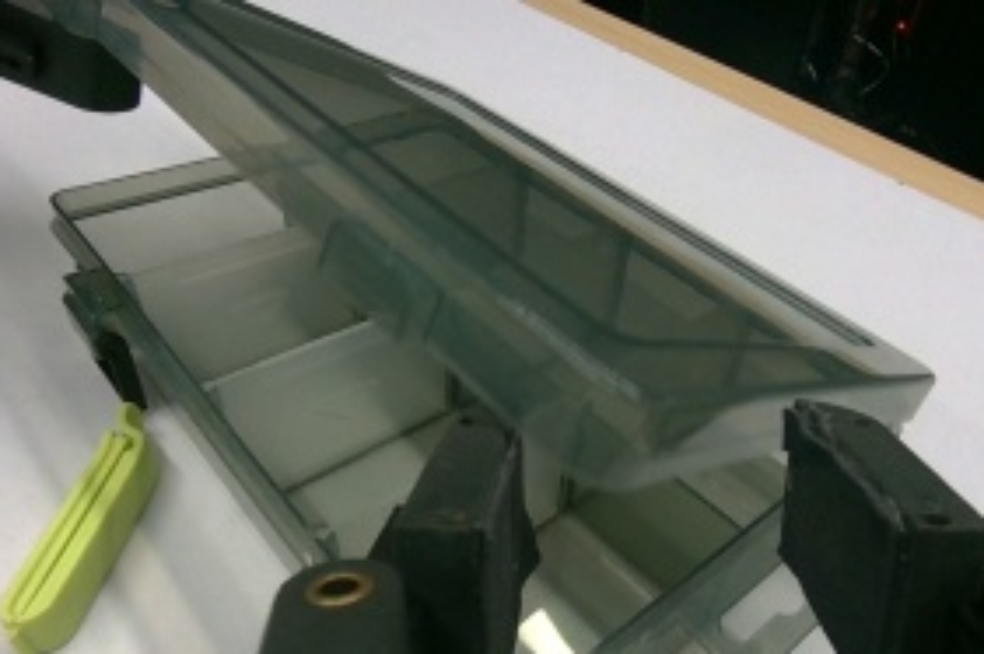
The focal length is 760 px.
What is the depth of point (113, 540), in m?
0.172
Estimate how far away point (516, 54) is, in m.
0.441
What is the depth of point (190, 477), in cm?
19.4
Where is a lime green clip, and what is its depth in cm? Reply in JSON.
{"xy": [68, 568], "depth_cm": 15.8}
